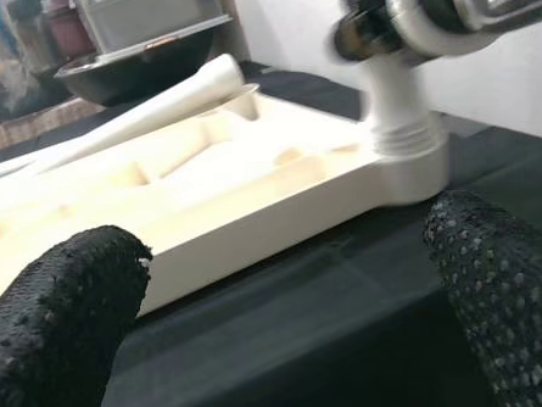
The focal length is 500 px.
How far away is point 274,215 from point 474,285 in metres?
0.211

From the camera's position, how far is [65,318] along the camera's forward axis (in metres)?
0.068

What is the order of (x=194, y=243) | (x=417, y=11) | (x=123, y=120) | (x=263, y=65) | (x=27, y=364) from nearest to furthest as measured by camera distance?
1. (x=27, y=364)
2. (x=417, y=11)
3. (x=194, y=243)
4. (x=123, y=120)
5. (x=263, y=65)

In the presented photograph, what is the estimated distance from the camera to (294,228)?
29.8 centimetres

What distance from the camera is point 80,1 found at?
0.837 meters

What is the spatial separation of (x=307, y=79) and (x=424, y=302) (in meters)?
0.519

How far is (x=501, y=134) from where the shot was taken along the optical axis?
385 mm

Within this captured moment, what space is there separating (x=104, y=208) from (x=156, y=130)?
0.487ft

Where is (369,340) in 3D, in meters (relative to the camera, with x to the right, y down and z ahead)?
(0.048, 0.066, 0.241)

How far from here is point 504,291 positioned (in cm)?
7.6

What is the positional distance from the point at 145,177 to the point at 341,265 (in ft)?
0.783

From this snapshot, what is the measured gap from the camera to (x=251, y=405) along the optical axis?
0.744 ft

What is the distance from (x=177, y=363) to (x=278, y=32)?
2.088ft

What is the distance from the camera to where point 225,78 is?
519mm

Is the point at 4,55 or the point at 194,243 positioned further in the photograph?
the point at 4,55

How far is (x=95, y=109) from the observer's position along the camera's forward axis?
1.127 m

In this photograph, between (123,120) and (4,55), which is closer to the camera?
(123,120)

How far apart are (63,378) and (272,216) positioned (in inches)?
9.01

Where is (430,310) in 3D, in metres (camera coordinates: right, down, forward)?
(0.079, 0.053, 0.246)

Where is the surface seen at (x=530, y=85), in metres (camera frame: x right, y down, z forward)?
(0.203, -0.092, 0.390)

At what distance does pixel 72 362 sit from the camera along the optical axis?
6.8 cm

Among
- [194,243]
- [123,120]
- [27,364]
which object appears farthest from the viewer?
[123,120]

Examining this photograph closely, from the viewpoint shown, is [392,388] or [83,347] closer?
[83,347]
